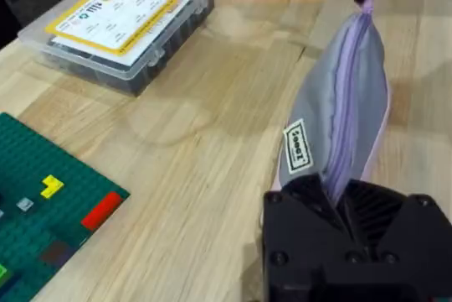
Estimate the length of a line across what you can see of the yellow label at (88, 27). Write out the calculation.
True size ≈ 10.7 cm
Endpoints: (46, 27), (151, 27)
Apparent size = 151 - 46 = 105 px
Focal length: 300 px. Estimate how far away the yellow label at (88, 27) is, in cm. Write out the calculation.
Depth = focal length × true size / apparent size = 300 × 10.7 / 105 = 30.6 cm
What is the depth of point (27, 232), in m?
0.236
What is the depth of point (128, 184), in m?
0.269
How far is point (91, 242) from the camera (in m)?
0.240
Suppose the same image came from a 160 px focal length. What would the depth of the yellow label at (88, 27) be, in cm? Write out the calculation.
Depth = focal length × true size / apparent size = 160 × 10.7 / 105 = 16.3 cm
